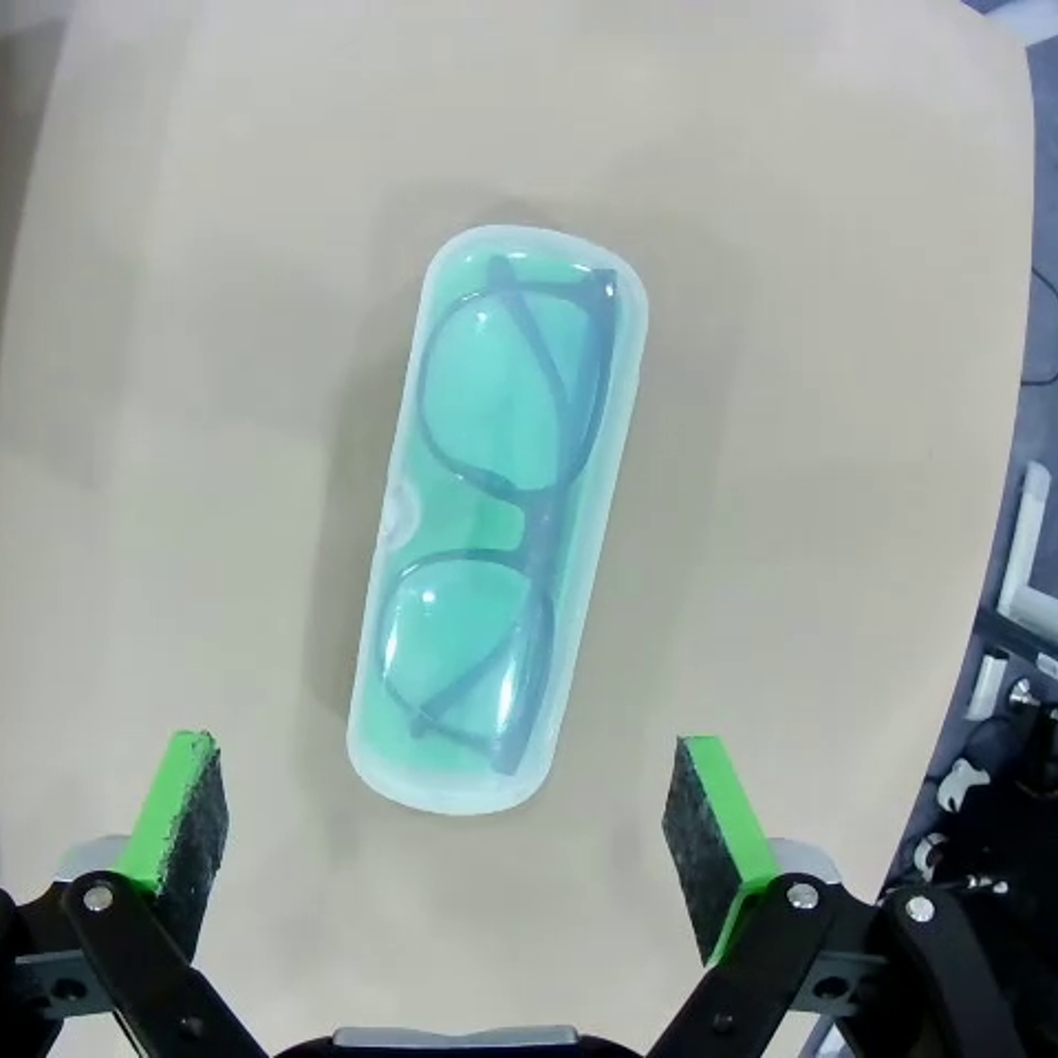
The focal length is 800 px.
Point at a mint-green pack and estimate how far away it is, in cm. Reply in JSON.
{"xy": [534, 318], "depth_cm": 20.3}
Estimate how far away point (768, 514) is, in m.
0.247
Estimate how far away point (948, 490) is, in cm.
25.2
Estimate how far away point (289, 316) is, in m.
0.219
